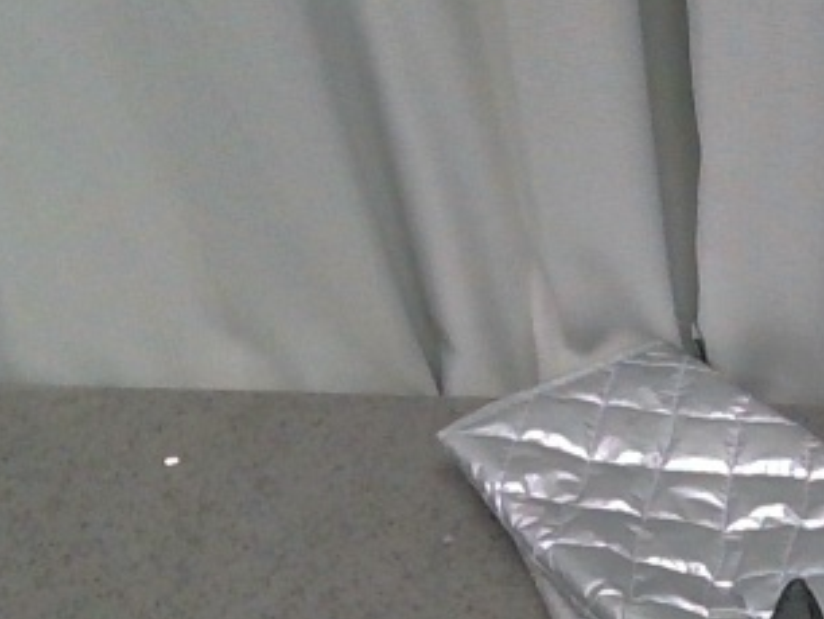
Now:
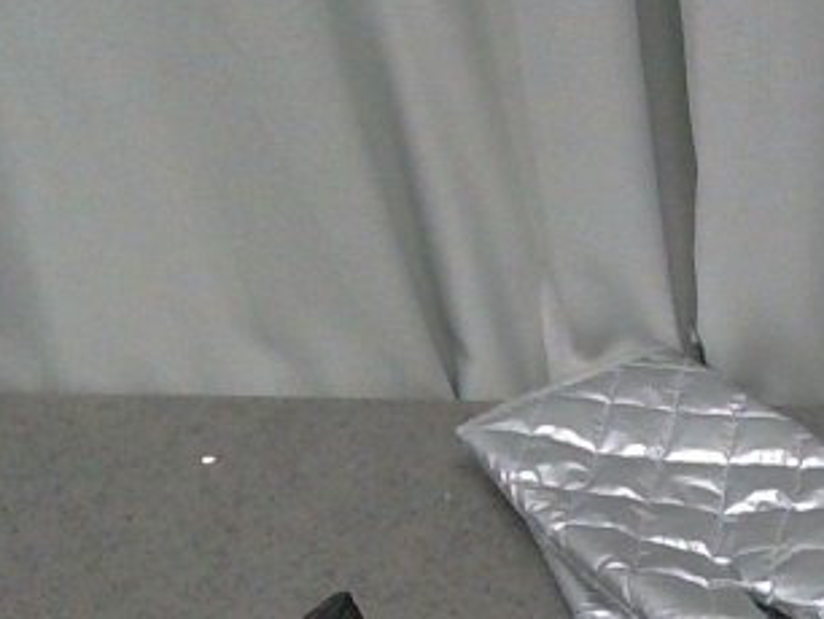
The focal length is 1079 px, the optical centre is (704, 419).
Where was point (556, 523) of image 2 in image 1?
[544, 541]
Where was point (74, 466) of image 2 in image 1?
[26, 468]
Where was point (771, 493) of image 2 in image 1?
[777, 508]
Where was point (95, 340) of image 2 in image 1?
[52, 329]
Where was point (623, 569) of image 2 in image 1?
[616, 596]
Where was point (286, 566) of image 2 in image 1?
[252, 582]
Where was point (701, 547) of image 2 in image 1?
[701, 569]
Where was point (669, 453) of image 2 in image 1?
[667, 461]
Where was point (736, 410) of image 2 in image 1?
[739, 414]
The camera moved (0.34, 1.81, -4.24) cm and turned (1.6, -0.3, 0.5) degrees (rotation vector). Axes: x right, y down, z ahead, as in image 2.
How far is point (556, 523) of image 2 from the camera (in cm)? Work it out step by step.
Match in image 1: (544, 541)
Lens distortion: small
With the camera's turn undone = (544, 541) rotated by (-1.6, 0.3, -0.5) degrees = (550, 573)
Shift in y = 573 − 523 = 50 px
Pixels from centre = 573 − 419 = 154 px
Depth = (focal length × move down − pixels from centre × move ahead) / shift = (1079 × 1.81 − 154 × (-4.24)) / 50 = (1952.99 − (-652.96)) / 50 = 2605.95 / 50 = 52.1 cm
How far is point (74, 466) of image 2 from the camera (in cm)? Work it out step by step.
Match in image 1: (26, 468)
Lens distortion: small
With the camera's turn undone = (26, 468) rotated by (-1.6, 0.3, -0.5) degrees = (33, 504)
Shift in x = 33 − 74 = -41 px
Pixels from centre = 33 − 704 = -671 px
Depth = (focal length × move right − pixels from centre × move ahead) / shift = (1079 × 0.34 − (-671) × (-4.24)) / (-41) = (366.86 − 2845.04) / (-41) = -2478.18 / (-41) = 60.4 cm
